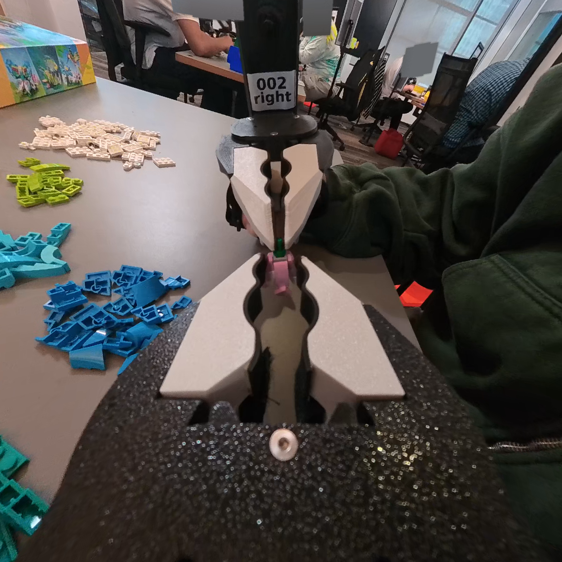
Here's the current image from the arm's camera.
- Using depth, how far is the spot at (x=497, y=359) from the spot at (x=342, y=79)?
- 4615 millimetres
- The spot at (x=182, y=201) to the spot at (x=197, y=282), how far?
- 130 millimetres
- In three-dimensional space, how far apart are the spot at (x=199, y=55) and the spot at (x=371, y=24)?
- 4361 millimetres
- Is it the spot at (x=332, y=400) or the spot at (x=497, y=359) that's closer to the camera?
- the spot at (x=332, y=400)
- Say which is nearer to the lens: the spot at (x=342, y=79) or the spot at (x=182, y=201).
- the spot at (x=182, y=201)
- Estimate depth: the spot at (x=199, y=55).
- 1403 millimetres
